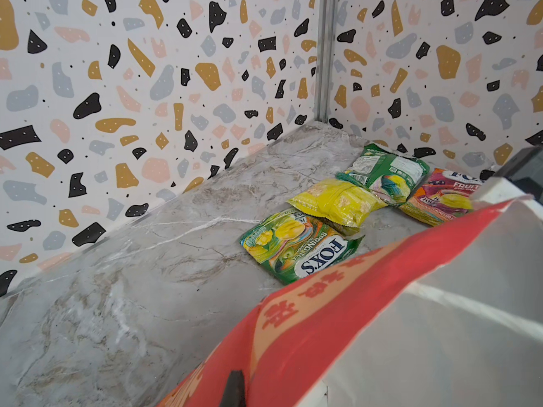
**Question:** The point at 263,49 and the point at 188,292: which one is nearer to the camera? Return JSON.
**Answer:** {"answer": "point at 188,292"}

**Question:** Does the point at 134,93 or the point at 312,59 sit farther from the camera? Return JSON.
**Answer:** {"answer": "point at 312,59"}

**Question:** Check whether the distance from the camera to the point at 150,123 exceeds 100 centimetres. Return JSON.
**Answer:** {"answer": false}

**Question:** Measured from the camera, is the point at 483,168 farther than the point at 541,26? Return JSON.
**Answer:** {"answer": true}

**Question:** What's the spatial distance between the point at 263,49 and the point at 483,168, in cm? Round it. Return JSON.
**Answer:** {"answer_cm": 52}

